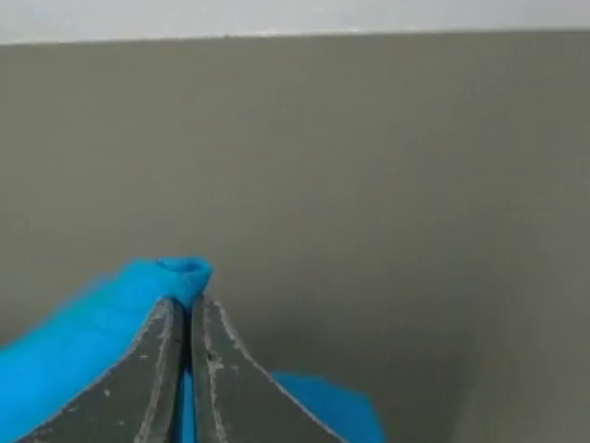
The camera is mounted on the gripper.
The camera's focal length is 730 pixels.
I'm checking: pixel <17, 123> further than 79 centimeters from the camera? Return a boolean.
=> False
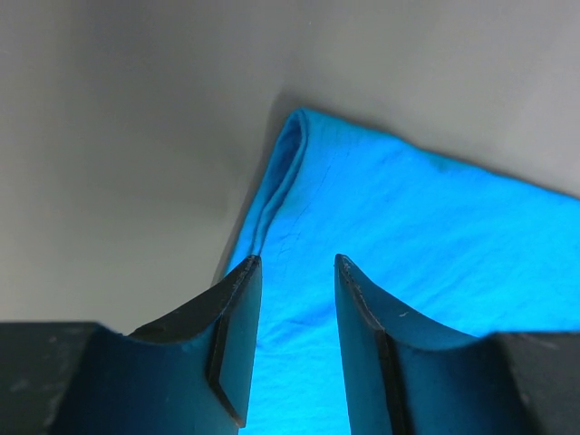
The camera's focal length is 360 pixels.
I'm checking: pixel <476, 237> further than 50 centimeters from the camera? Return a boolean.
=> False
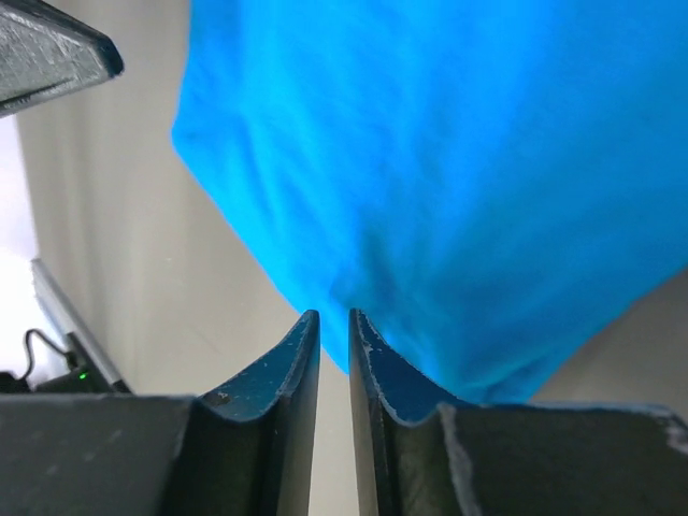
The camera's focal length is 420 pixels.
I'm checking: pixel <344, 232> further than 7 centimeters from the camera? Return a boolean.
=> True
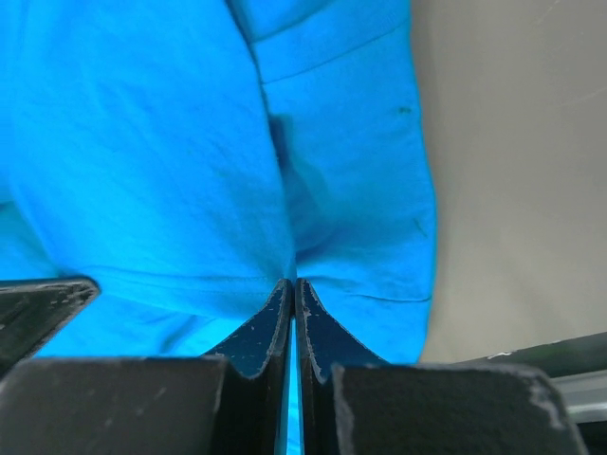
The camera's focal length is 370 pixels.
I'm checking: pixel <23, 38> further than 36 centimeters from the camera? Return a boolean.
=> False
